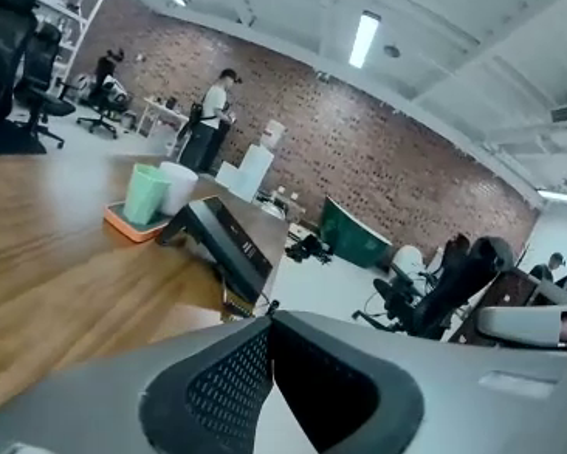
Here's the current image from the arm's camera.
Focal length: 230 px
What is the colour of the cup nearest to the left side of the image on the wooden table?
Light green.
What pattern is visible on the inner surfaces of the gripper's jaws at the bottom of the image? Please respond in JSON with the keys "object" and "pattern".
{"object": "gripper jaws", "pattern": "grid of small raised or recessed cells"}
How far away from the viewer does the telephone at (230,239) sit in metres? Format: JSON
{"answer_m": 0.37}
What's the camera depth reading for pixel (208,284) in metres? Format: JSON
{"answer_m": 0.34}
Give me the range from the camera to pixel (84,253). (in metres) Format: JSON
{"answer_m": 0.25}
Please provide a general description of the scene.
The photograph shows a tilted view of an open office or workshop with a brick wall, ceiling lights and several people in the background. In the foreground, a dark gripper is positioned beside a wooden table holding two cups and a dark desktop device. Office chairs and assorted equipment are spread across the pale floor.
